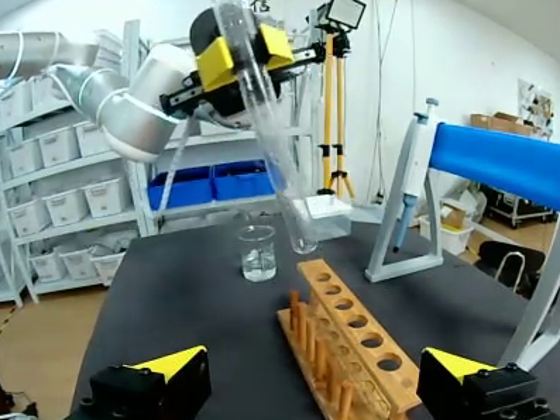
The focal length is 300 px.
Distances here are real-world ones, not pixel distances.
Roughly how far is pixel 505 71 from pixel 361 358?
14.316ft

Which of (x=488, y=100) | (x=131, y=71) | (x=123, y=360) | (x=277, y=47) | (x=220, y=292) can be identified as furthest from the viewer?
(x=488, y=100)

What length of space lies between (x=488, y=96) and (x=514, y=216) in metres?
1.564

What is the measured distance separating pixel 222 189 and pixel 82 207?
3.405ft

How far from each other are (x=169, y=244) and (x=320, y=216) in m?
0.373

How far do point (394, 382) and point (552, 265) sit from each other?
0.620 ft

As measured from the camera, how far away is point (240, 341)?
0.363m

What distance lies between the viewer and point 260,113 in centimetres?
17.2

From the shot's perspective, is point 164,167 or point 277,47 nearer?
point 277,47

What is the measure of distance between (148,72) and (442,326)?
55.4cm

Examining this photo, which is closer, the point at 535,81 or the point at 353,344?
the point at 353,344

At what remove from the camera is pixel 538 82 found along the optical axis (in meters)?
2.981

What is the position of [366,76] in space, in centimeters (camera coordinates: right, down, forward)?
(74.1, -123.9, 244.9)

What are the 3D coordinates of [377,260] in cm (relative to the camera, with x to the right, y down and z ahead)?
(16.0, 8.1, 46.8)

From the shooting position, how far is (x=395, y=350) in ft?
0.708

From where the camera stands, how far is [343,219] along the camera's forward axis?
654 mm

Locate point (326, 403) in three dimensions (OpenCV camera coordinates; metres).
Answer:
(0.041, 0.188, 0.242)

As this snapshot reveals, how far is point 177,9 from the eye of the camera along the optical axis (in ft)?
6.263

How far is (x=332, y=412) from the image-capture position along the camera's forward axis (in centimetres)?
23.1

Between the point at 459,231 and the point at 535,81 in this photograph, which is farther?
the point at 535,81

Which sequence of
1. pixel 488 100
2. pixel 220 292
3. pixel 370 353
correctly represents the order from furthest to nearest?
1. pixel 488 100
2. pixel 220 292
3. pixel 370 353

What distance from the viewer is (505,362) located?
0.212 m

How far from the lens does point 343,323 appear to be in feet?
0.855
